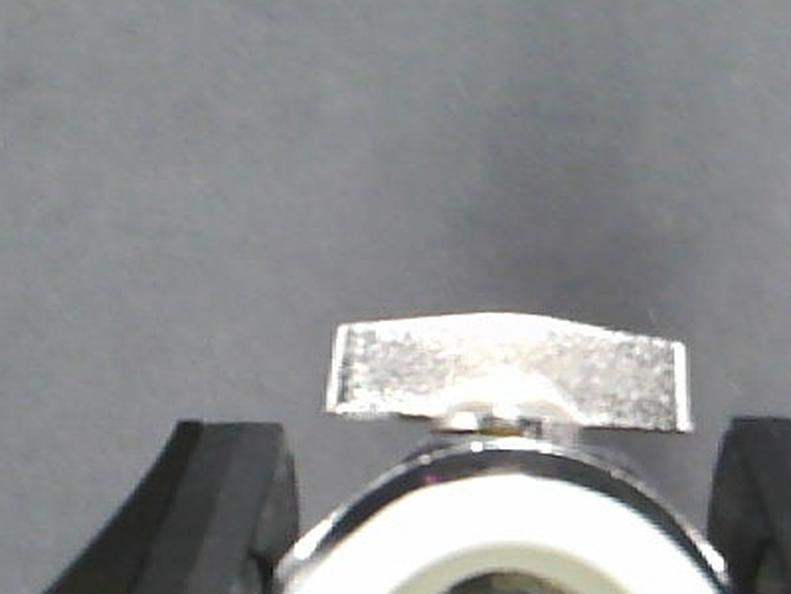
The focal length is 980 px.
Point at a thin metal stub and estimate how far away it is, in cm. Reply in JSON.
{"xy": [507, 373], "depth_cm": 12.7}
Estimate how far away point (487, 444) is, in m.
0.108
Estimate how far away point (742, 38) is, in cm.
49.8
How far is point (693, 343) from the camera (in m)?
0.436
